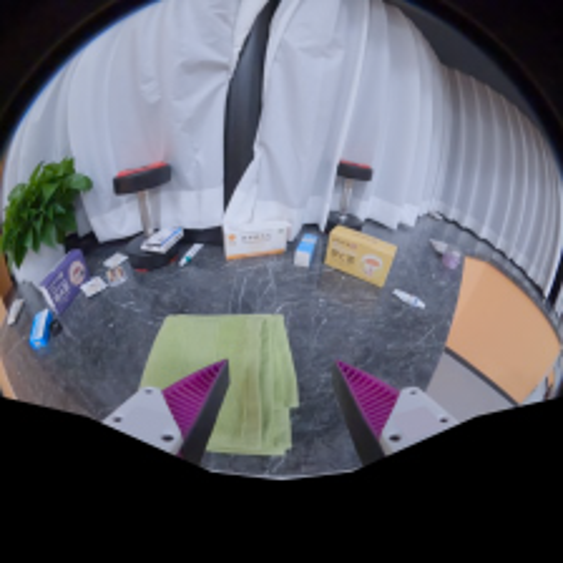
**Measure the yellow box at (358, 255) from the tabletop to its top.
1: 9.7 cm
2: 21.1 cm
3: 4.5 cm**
1: 9.7 cm

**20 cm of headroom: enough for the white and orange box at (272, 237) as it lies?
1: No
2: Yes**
2: Yes

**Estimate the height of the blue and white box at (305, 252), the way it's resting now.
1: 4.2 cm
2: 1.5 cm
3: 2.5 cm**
1: 4.2 cm

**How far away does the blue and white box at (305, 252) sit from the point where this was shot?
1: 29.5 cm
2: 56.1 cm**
2: 56.1 cm

